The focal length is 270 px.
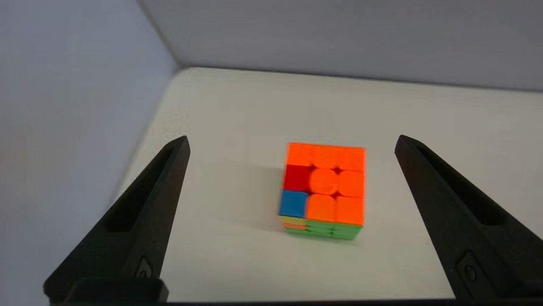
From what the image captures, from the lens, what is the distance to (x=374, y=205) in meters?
0.236

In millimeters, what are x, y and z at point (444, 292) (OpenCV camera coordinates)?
(125, 101, 201)

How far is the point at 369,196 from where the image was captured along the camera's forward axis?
0.240 meters

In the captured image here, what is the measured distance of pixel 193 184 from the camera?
0.884 feet

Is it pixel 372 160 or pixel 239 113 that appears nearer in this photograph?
pixel 372 160

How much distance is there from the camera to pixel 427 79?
283mm

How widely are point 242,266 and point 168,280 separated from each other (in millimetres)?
65

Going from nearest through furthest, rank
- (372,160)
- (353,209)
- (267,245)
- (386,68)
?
(353,209) → (267,245) → (372,160) → (386,68)

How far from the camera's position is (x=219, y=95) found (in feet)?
1.039

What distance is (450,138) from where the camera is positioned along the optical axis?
0.255m

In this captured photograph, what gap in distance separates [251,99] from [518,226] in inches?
10.45

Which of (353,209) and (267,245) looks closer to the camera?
(353,209)

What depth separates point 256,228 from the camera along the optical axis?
0.792ft

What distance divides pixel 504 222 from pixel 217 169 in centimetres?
23.3

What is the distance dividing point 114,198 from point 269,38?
0.227 metres

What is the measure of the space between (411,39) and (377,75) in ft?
0.168

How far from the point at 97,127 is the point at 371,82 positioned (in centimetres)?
27.5

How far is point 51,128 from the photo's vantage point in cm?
20.7

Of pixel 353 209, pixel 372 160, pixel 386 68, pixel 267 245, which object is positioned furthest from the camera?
pixel 386 68

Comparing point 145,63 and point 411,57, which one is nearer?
point 411,57

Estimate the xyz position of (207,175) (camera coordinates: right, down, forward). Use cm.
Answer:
(-6.8, 1.8, 27.2)

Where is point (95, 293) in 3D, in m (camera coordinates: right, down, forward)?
(-0.037, 0.028, 0.056)

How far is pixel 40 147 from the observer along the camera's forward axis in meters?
0.201
